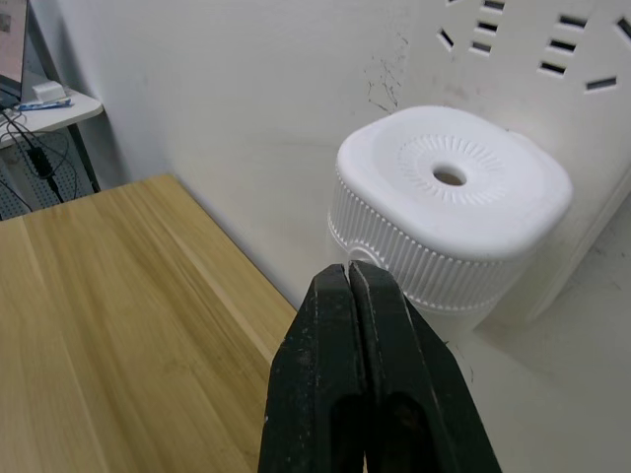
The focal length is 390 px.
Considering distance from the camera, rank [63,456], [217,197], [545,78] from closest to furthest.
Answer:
[545,78]
[63,456]
[217,197]

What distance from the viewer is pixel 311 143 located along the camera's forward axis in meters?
0.26

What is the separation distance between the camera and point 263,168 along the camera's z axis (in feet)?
1.06

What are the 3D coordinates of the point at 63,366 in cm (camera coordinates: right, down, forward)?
(-20.9, 10.9, 32.1)

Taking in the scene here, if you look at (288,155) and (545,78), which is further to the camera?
(288,155)

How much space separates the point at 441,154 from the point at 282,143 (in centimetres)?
18.9

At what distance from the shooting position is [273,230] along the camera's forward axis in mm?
363

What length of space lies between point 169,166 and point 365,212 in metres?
0.50

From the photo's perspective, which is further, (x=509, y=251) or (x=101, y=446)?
(x=101, y=446)

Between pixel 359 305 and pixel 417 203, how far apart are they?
0.102 feet

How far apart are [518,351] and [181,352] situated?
266 millimetres

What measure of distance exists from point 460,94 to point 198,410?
28.4 cm

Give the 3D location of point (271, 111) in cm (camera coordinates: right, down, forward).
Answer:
(-3.0, -8.8, 27.7)

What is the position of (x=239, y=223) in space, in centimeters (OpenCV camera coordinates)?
(-8.2, -1.3, 42.4)

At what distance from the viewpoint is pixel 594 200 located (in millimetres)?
109

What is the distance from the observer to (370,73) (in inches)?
7.64

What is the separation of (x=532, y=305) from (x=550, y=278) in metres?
0.02

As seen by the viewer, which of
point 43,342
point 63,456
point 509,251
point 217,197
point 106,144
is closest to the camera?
point 509,251

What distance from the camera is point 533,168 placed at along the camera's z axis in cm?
10.5

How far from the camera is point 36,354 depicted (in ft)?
1.08

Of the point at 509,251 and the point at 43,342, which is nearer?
the point at 509,251

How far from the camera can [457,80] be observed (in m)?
0.13

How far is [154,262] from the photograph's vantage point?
0.42m
